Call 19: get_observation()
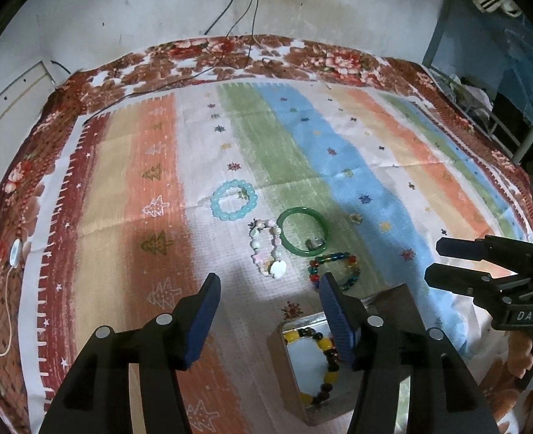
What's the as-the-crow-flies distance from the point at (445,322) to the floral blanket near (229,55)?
0.99m.

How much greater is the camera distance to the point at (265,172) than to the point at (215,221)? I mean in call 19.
0.07m.

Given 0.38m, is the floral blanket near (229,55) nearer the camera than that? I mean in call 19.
No.

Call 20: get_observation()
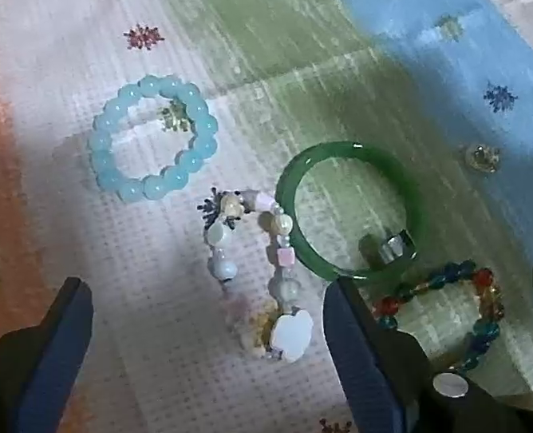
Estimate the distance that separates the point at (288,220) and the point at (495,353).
0.12m.

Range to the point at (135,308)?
0.21m.

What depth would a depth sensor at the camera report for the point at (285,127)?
0.25m.

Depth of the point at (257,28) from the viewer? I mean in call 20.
0.28m.

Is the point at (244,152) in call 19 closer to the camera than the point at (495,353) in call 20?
No.

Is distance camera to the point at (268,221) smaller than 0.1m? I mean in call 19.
No.

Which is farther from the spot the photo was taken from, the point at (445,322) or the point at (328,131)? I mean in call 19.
The point at (328,131).

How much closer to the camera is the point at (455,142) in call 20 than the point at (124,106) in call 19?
0.19m.

